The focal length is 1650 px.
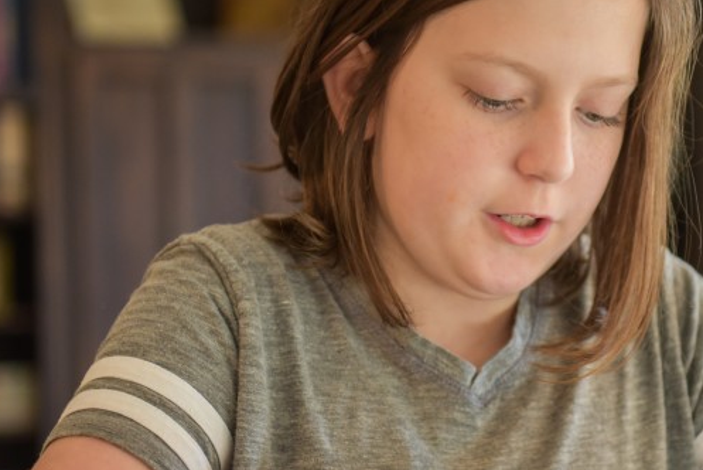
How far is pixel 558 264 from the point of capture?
1.23 meters

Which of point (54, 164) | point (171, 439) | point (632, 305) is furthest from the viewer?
point (54, 164)

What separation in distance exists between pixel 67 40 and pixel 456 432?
366 cm

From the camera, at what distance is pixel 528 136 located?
104 cm

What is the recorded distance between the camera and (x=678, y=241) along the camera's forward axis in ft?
4.59

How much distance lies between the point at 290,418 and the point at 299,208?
21 centimetres

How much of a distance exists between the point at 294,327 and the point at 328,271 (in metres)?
0.06

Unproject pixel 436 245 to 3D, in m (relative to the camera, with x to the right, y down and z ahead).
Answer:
(0.06, 0.01, 1.08)

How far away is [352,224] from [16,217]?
3.64 meters

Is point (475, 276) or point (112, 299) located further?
point (112, 299)

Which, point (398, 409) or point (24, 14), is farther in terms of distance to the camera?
point (24, 14)

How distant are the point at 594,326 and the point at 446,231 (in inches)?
7.3

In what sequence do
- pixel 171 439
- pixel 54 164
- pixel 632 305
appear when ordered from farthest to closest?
pixel 54 164 > pixel 632 305 > pixel 171 439

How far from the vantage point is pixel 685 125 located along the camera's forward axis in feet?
4.64

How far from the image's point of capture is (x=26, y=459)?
190 inches

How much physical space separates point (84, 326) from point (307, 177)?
3507 mm

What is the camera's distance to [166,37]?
4.77 meters

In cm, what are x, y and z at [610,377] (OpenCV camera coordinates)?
(19, 10, 120)

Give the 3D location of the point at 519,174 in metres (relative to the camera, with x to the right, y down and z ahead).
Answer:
(0.11, -0.04, 1.05)

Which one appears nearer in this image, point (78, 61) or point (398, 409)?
point (398, 409)

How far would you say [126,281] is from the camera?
184 inches

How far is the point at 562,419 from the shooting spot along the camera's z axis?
3.80 feet

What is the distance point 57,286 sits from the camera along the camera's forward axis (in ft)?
15.1
